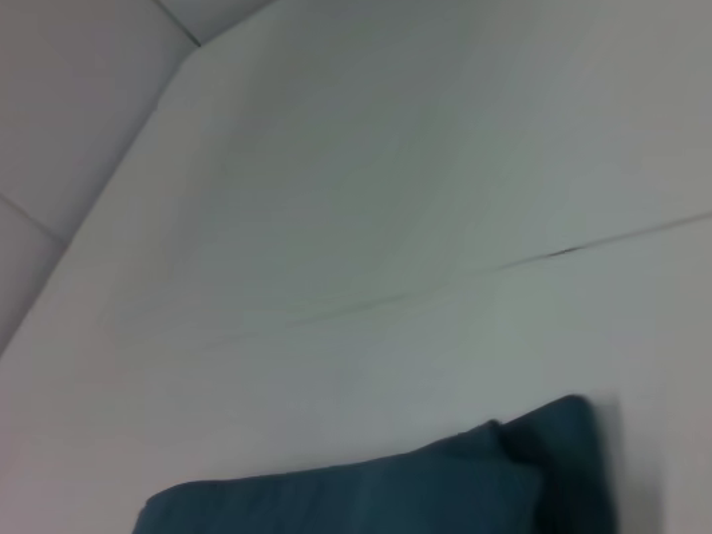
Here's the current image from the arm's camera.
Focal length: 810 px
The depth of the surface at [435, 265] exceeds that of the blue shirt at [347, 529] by ninety-two millimetres.
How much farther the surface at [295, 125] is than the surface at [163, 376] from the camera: one hundred forty millimetres.
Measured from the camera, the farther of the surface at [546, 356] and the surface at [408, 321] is the surface at [408, 321].
